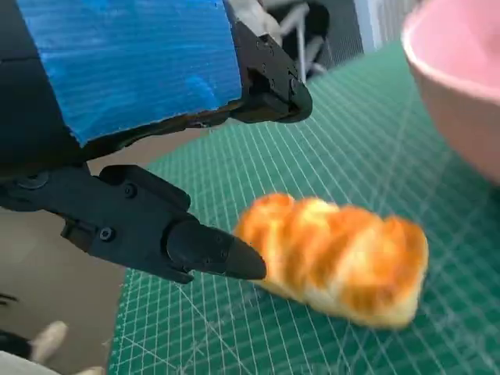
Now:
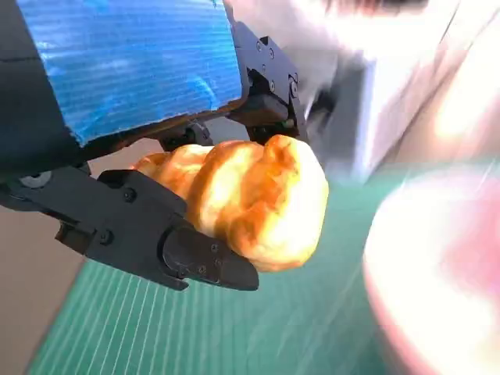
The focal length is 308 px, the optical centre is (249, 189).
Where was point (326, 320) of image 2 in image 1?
[400, 162]
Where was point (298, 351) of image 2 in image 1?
[380, 196]
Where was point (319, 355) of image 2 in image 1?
[403, 191]
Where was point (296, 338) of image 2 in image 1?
[373, 187]
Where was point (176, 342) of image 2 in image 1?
hidden
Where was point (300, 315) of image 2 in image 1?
[370, 167]
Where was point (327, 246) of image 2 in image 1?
[377, 103]
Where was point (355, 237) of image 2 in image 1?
[404, 84]
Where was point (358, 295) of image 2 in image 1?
[427, 129]
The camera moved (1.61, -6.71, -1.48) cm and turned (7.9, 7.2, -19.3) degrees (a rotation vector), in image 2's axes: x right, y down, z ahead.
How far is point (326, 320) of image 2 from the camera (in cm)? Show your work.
In image 1: (400, 162)
Lens distortion: small
Corrected for the turn = (400, 162) rotated by (-7.9, -7.2, 19.3) degrees = (350, 247)
Disparity in y = 247 - 320 = -73 px
Pixels from centre = 247 - 189 = 58 px
Depth = (focal length * move down - pixels from centre * move ahead) / disparity = (308 * (-6.71) - 58 * (-1.48)) / (-73) = (-2066.68 - (-85.84)) / (-73) = -1980.84 / (-73) = 27.1 cm
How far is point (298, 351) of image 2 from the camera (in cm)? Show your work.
In image 1: (380, 196)
Lens distortion: small
Corrected for the turn = (380, 196) rotated by (-7.9, -7.2, 19.3) degrees = (323, 273)
Disparity in y = 273 - 351 = -78 px
Pixels from centre = 273 - 189 = 84 px
Depth = (focal length * move down - pixels from centre * move ahead) / disparity = (308 * (-6.71) - 84 * (-1.48)) / (-78) = (-2066.68 - (-124.32)) / (-78) = -1942.36 / (-78) = 24.9 cm
